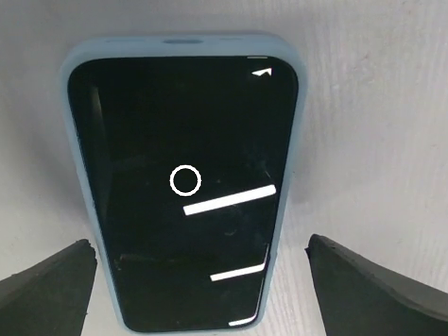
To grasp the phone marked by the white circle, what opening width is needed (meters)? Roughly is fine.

approximately 0.07 meters

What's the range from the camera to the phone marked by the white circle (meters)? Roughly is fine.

approximately 0.13 meters

